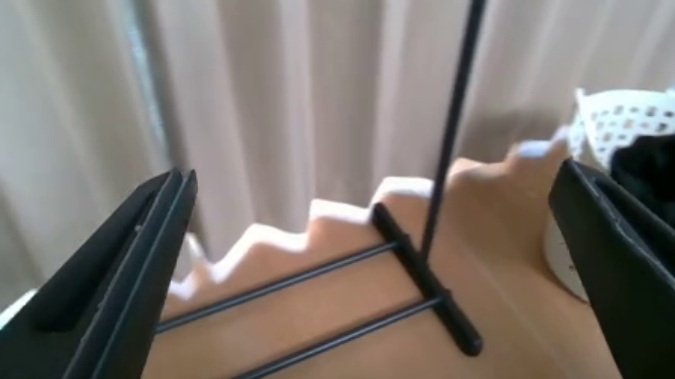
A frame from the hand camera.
<question>Check which of point (467, 130) and point (485, 367) is farther from the camera.</question>
<answer>point (467, 130)</answer>
<question>Between point (326, 107) and point (485, 367), what's the distance? [meters]</question>
<answer>0.578 m</answer>
<question>Camera distance of point (326, 107)? [meters]</question>
<answer>0.982 m</answer>
<question>Could you estimate how far point (382, 67) is from the camera? [meters]</question>
<answer>0.911 m</answer>
<question>closer one? point (157, 118) / point (413, 355)</question>
<answer>point (157, 118)</answer>
<question>Please report the distance between the lens and point (583, 29). [meters]</question>
<answer>1.119 m</answer>
<question>Distance, point (583, 29) to point (467, 130)? [meters]</question>
<answer>0.335 m</answer>
